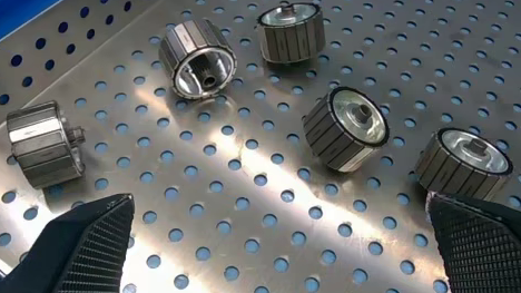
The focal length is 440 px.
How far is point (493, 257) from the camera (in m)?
0.080
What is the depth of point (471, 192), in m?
0.193
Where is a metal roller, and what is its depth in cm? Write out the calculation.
Position in the image: (346, 126)
Opposite edges: (320, 100), (368, 155)
Size in pixels = √((368 − 320)² + (155 − 100)²) = 73 px
Real size ≈ 3.4 cm
Distance from the camera = focal length × real size ÷ size in pixels = 440 × 3.4 ÷ 73 = 20.5 cm
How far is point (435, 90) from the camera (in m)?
0.261
